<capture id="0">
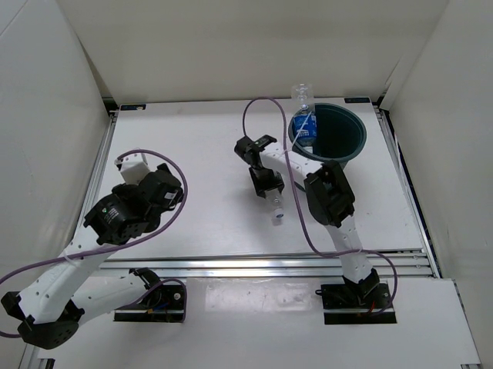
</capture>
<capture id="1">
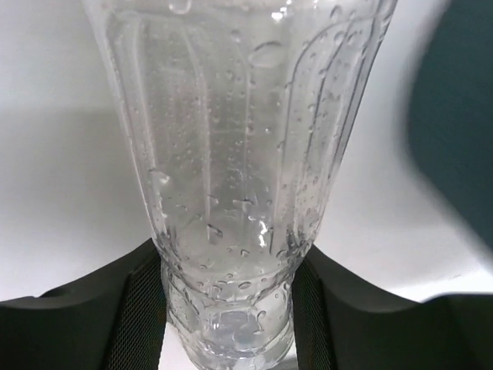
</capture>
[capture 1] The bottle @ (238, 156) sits 3.0 inches from the camera.
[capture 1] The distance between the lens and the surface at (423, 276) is 11.0 inches.
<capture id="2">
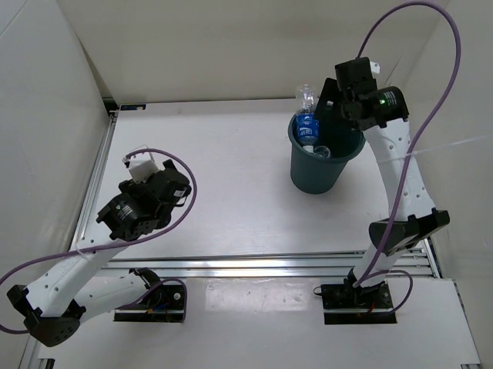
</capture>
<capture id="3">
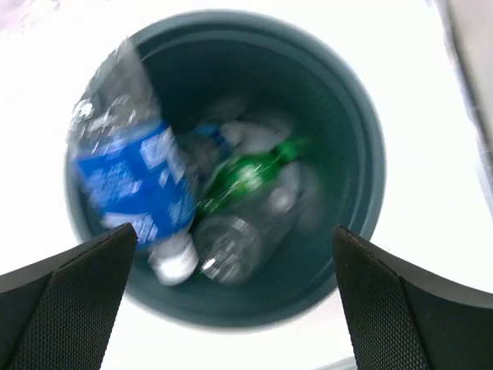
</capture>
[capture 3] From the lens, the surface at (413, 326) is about 3.0 inches away.
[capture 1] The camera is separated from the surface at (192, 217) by 3.4 inches.
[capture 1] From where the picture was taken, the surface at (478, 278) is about 12.6 inches away.
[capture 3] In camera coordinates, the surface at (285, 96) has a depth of 12.4 inches.
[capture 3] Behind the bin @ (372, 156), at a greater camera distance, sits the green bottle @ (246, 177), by 7.6 inches.
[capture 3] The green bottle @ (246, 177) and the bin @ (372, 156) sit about 8.4 inches from each other.
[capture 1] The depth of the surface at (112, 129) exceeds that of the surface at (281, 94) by 1.8 inches.
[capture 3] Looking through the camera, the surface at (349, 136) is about 10.1 inches away.
